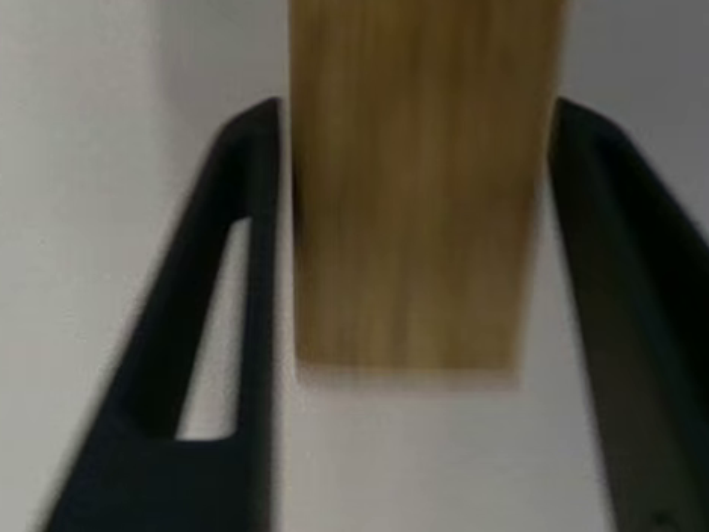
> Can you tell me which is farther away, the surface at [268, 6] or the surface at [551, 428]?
surface at [551, 428]
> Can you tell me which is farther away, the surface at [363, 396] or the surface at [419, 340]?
surface at [363, 396]
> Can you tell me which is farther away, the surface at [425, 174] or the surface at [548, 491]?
surface at [548, 491]
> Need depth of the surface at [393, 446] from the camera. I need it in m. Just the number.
0.179
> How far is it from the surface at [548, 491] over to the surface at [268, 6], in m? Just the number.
0.105
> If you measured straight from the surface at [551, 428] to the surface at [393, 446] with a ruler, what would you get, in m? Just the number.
0.028
